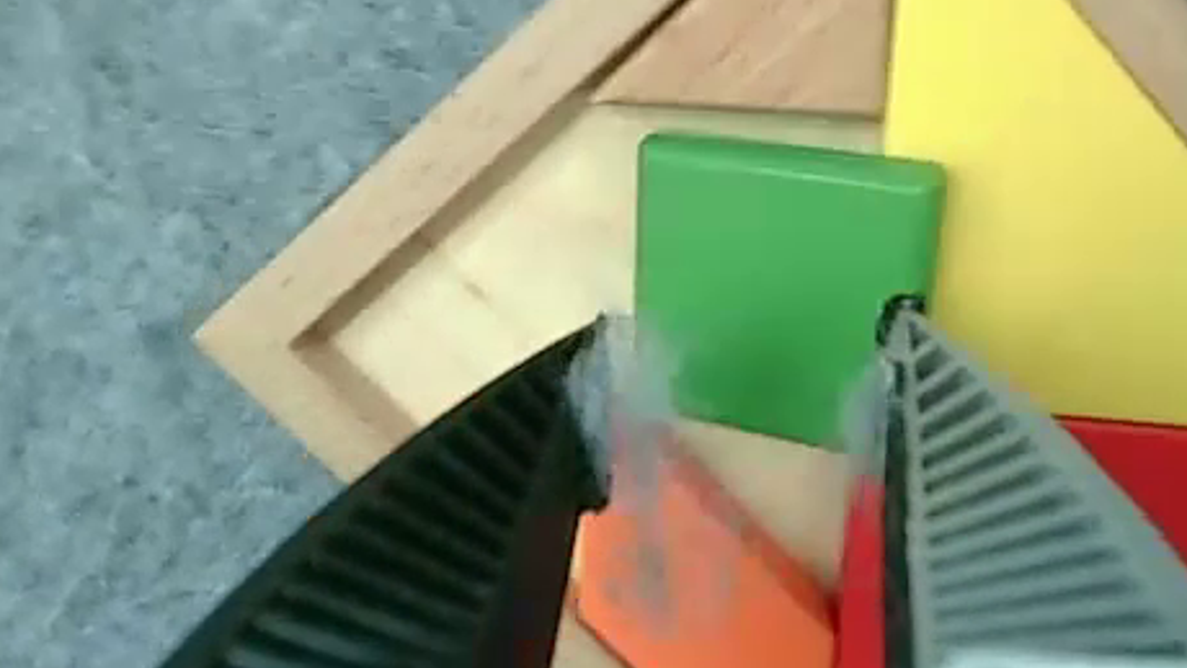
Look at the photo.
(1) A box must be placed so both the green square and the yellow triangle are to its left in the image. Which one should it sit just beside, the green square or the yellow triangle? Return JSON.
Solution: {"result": "the yellow triangle"}
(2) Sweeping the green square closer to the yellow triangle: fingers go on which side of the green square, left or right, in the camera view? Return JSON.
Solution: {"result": "left"}
